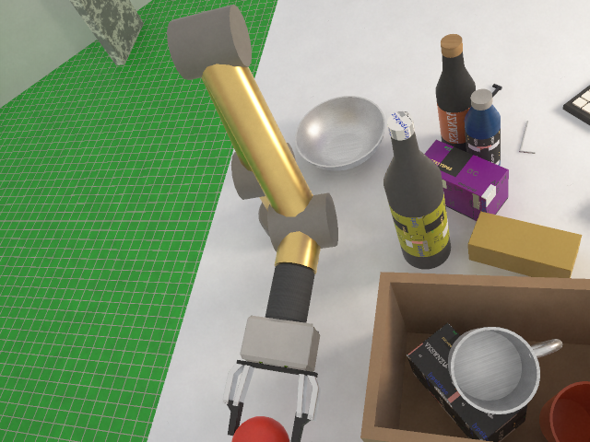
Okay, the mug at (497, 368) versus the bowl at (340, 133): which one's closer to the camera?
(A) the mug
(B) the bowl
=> (A) the mug
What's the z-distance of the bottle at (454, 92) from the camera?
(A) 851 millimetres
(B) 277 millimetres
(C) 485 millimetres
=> (A) 851 millimetres
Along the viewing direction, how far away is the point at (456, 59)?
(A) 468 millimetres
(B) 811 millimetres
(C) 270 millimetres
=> (B) 811 millimetres
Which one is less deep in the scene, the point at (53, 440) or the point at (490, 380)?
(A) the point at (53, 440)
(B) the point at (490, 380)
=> (B) the point at (490, 380)
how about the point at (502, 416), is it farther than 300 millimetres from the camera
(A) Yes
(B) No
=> (A) Yes
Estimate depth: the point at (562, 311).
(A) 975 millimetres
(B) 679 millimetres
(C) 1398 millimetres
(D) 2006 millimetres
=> (B) 679 millimetres
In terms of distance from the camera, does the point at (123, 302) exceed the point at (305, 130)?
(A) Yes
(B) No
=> (A) Yes
